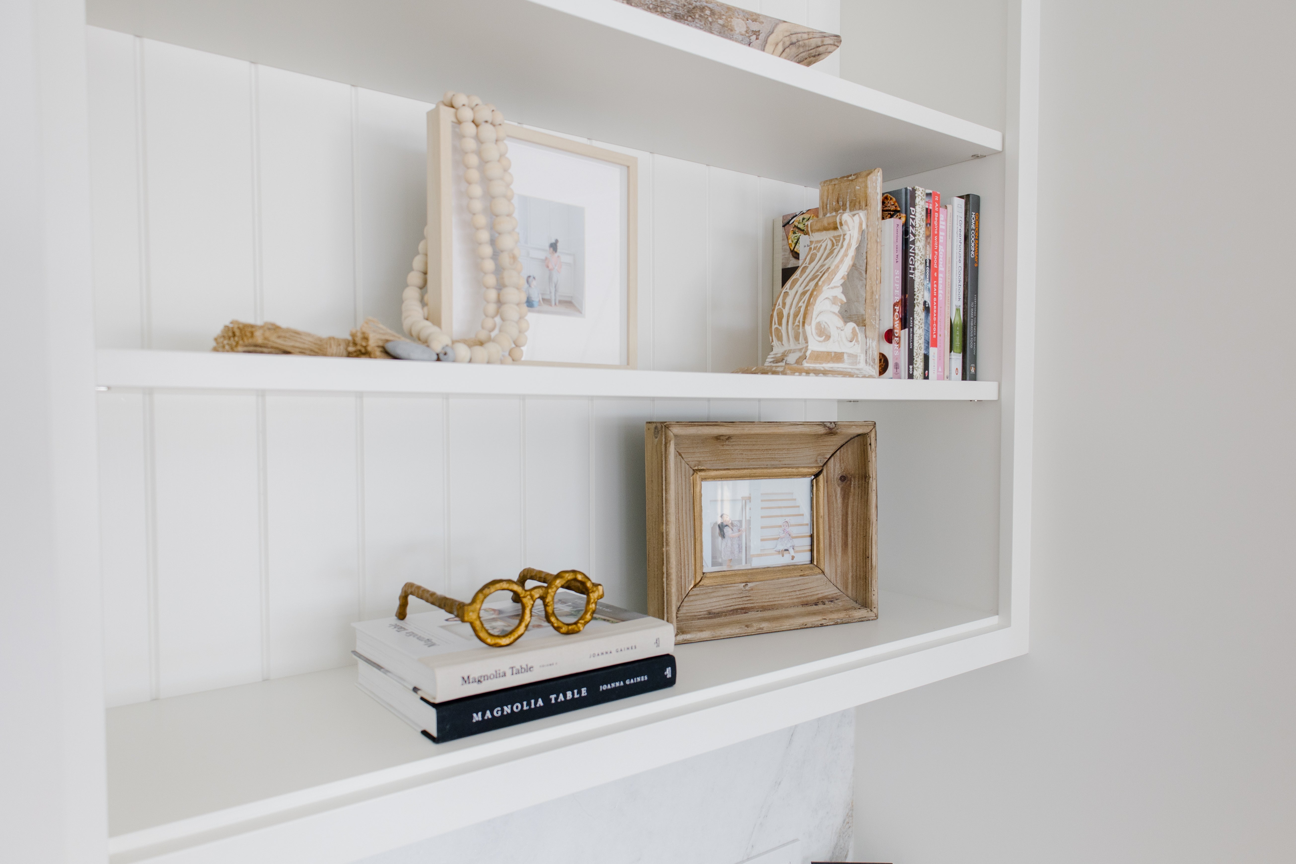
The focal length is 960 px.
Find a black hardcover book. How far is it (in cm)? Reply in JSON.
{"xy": [515, 696], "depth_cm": 81.6}
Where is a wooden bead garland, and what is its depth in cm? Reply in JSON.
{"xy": [489, 255], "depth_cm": 87.5}
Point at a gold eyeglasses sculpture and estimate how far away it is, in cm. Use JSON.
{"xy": [521, 596], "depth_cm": 86.4}
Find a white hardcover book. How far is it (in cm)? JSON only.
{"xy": [516, 663], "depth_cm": 82.2}
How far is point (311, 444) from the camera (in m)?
0.970
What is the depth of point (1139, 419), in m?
1.116
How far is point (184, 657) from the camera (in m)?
0.902
